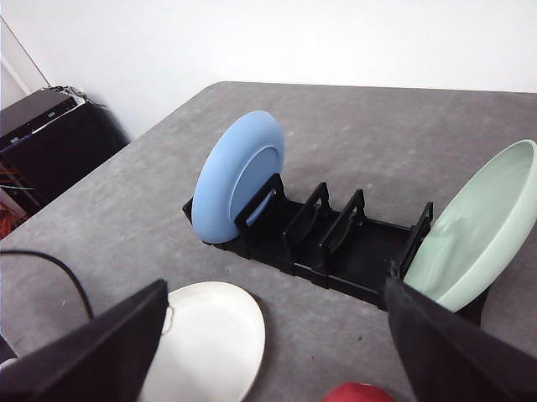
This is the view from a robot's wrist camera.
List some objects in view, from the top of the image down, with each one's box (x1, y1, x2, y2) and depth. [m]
blue plate: [192, 111, 284, 244]; 0.477 m
light green plate: [404, 140, 537, 312]; 0.413 m
black dish rack: [212, 173, 487, 325]; 0.501 m
white plate: [139, 281, 265, 402]; 0.462 m

